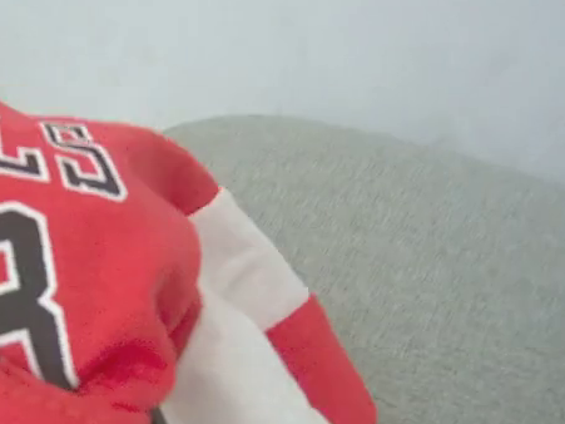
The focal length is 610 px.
(1) Which is closer: the spot at pixel x=475, y=223, the spot at pixel x=492, y=111?
A) the spot at pixel x=475, y=223
B) the spot at pixel x=492, y=111
Solution: A)
(2) Ranking the spot at pixel x=343, y=267 and the spot at pixel x=560, y=53 by distance from the camera, which comes out farther?
A) the spot at pixel x=343, y=267
B) the spot at pixel x=560, y=53
Solution: B)
(3) What's the depth of the spot at pixel x=375, y=60 in this frame?
A) 32.5 cm
B) 47.6 cm
Solution: B)
(4) Tell me the distance between the camera and the spot at pixel x=134, y=82.
A) 188.9 cm
B) 55.8 cm
C) 102.6 cm
D) 30.3 cm
Solution: B)
(5) I want to know how far the spot at pixel x=560, y=53 is from the spot at pixel x=523, y=276.
A) 39.3 cm
B) 19.5 cm
Solution: B)
